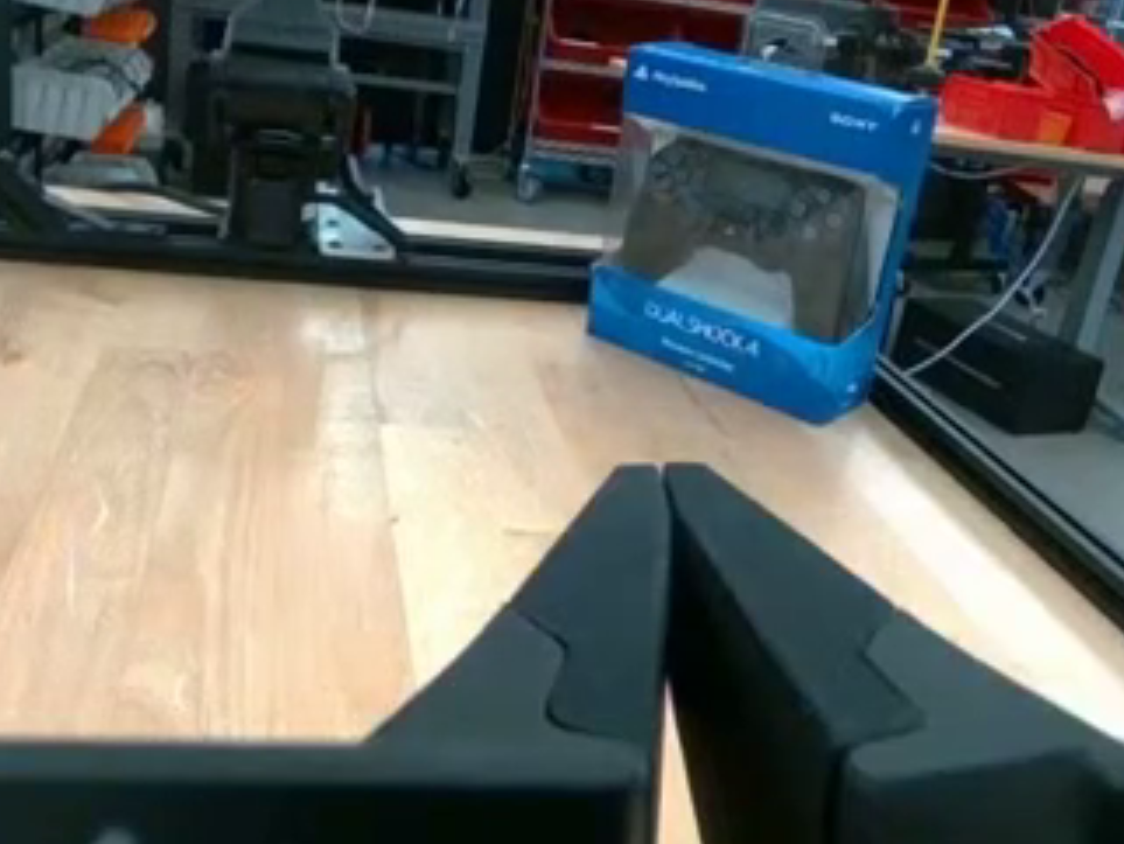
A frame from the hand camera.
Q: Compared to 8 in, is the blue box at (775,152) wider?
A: nope
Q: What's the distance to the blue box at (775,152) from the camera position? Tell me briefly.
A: The range from the camera to the blue box at (775,152) is 0.601 m.
